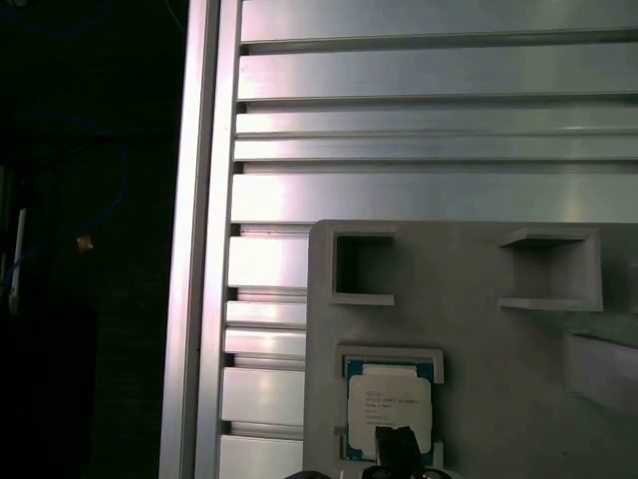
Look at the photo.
Query: So how far is the spot at pixel (199, 17) from the spot at pixel (33, 251)?
(A) 114 cm (B) 241 cm (C) 511 cm
Result: (A) 114 cm
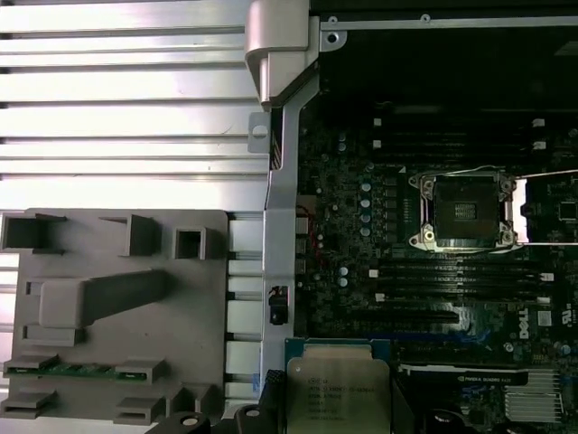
Query: So how far is the spot at pixel (431, 187) from the spot at pixel (144, 250)?
(A) 43 cm (B) 28 cm
Result: (B) 28 cm
